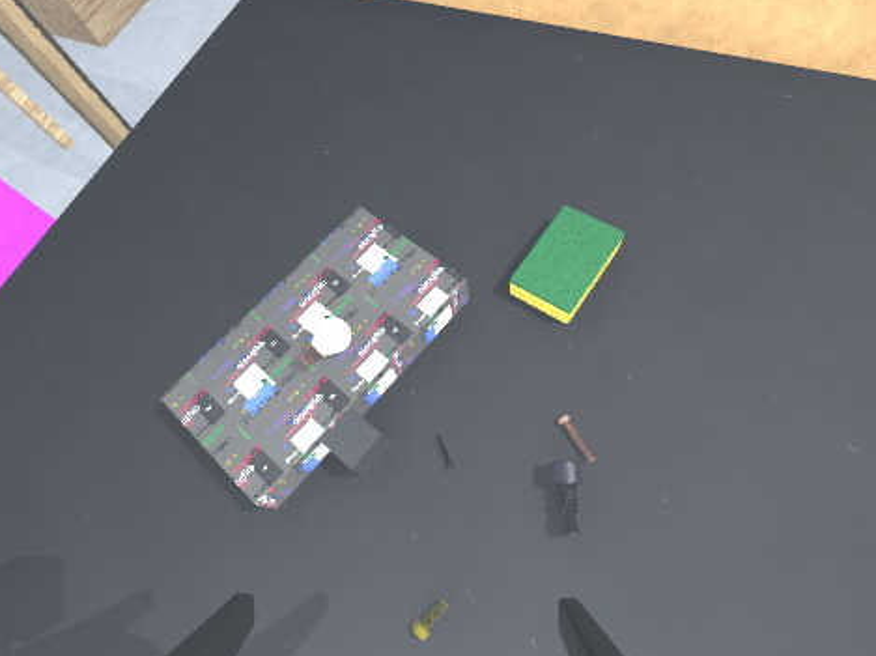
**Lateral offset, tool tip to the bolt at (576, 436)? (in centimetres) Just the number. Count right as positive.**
12.0

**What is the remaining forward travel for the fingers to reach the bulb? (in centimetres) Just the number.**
21.1

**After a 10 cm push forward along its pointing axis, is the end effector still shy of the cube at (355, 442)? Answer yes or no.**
yes

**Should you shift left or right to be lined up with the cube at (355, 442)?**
left

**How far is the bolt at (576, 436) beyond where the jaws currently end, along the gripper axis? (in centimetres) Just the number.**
21.3

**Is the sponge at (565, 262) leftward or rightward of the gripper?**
right

